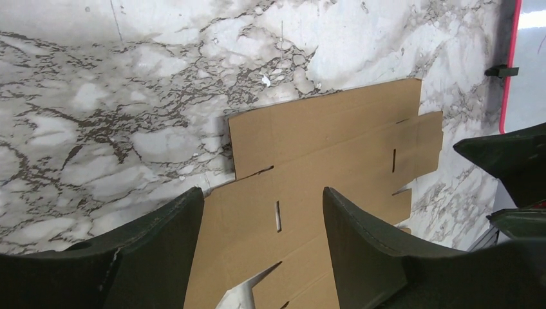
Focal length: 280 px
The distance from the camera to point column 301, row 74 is 0.22 metres.
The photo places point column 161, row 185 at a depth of 0.18 metres.
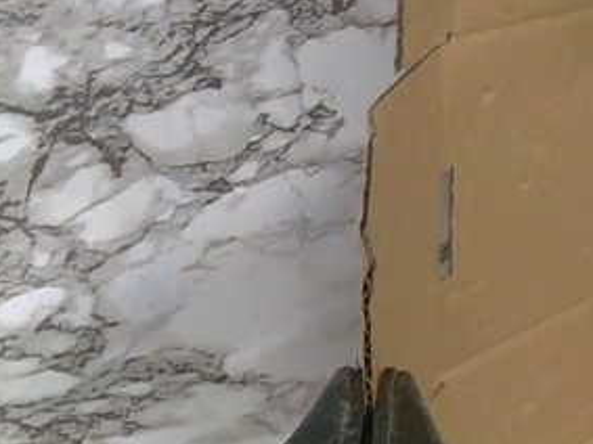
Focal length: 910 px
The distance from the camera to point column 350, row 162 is 0.31 metres.
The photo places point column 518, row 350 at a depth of 0.24 metres.
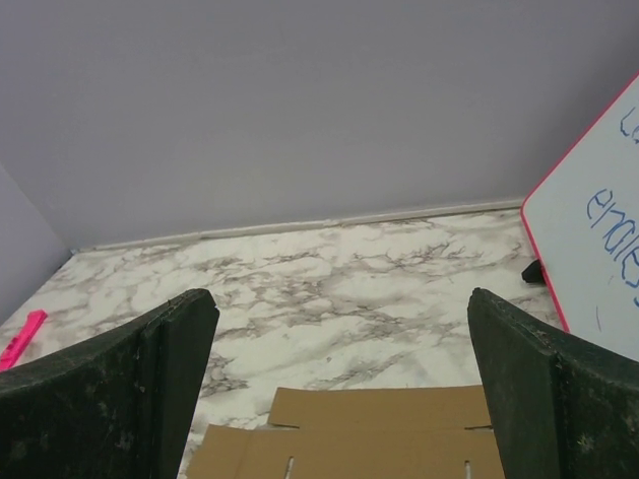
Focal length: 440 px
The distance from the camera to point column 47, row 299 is 0.86 metres.
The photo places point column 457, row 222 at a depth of 0.69 metres.
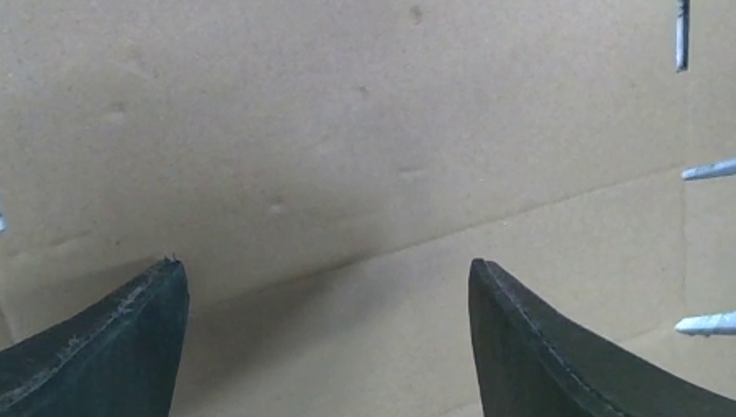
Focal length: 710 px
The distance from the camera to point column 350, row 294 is 0.17 metres.
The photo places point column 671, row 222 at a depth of 0.21 metres.
